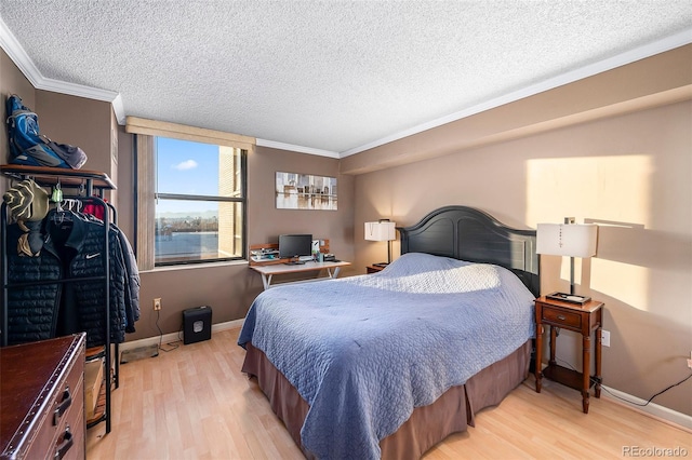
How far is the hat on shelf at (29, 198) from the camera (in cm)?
158.5
